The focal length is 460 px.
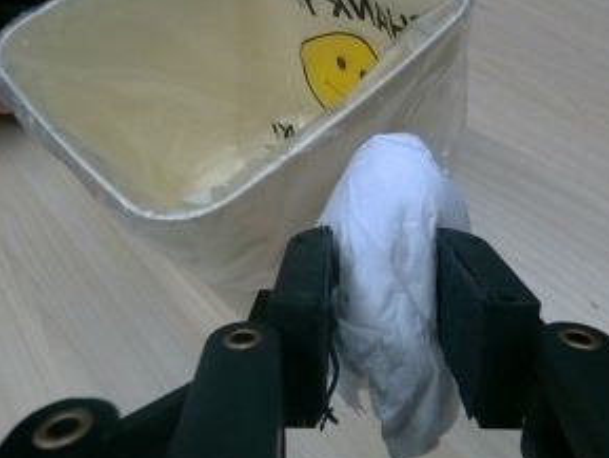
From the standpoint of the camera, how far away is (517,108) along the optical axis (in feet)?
1.060

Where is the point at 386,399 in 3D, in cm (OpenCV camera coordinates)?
(1.8, 3.6, 9.5)

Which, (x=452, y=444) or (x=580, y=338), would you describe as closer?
(x=580, y=338)

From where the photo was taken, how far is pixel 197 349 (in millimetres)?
271

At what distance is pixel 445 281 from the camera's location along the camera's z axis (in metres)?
0.090

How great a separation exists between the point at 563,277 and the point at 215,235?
207mm

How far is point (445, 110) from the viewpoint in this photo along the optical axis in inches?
7.47

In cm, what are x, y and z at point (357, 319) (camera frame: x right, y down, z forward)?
(1.1, 1.9, 9.6)

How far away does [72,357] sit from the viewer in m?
0.283

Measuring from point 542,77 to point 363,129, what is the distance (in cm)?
25.4

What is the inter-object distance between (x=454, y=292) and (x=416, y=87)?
10.3 cm

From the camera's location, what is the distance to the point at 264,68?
30.8 centimetres

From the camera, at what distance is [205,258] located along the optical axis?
0.155 m

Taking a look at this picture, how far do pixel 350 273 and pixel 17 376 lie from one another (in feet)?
0.881

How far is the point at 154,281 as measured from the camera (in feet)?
0.989

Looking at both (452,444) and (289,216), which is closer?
(289,216)

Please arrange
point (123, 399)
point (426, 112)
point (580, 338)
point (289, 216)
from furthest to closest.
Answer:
point (123, 399), point (426, 112), point (289, 216), point (580, 338)

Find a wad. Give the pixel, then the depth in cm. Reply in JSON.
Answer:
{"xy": [393, 288], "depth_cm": 9.5}
